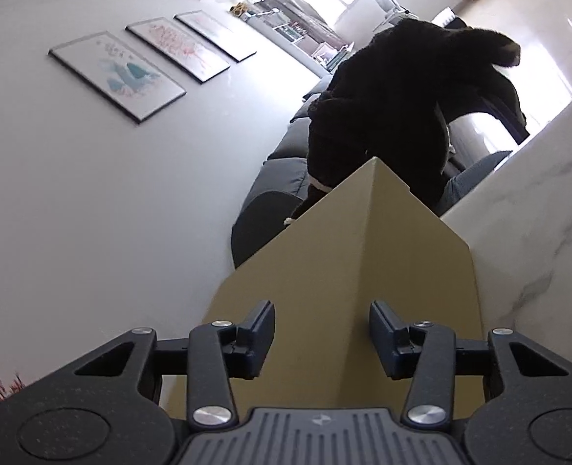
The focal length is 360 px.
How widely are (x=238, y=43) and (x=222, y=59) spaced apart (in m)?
0.557

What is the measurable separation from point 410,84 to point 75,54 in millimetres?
1703

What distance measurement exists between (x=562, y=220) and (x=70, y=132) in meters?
1.583

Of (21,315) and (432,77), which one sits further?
(21,315)

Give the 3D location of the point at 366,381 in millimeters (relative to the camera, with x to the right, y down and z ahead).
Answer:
(30, 57, 130)

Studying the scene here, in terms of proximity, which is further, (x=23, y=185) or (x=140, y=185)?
(x=140, y=185)

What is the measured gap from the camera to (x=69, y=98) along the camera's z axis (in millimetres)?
1372

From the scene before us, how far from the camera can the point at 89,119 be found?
4.560 ft

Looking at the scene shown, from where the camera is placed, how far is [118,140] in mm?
1436

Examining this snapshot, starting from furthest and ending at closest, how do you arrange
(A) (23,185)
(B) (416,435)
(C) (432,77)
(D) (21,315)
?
(A) (23,185), (D) (21,315), (C) (432,77), (B) (416,435)

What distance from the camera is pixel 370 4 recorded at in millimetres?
3854

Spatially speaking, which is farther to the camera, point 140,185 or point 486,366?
point 140,185

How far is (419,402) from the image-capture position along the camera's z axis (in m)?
0.062

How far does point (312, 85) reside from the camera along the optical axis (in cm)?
343.2

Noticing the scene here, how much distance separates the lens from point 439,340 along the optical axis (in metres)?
0.088

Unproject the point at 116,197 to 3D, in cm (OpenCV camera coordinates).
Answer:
(-63.9, -12.5, 126.7)

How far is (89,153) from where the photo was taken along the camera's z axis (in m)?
1.295

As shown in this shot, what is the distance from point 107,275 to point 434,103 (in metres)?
1.064

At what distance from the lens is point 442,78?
0.727 metres

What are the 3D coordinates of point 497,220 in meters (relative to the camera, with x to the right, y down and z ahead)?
(0.190, -0.010, 0.291)

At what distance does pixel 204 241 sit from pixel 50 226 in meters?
0.609

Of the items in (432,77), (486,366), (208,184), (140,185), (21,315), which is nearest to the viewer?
(486,366)

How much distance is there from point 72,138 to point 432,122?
131.7cm
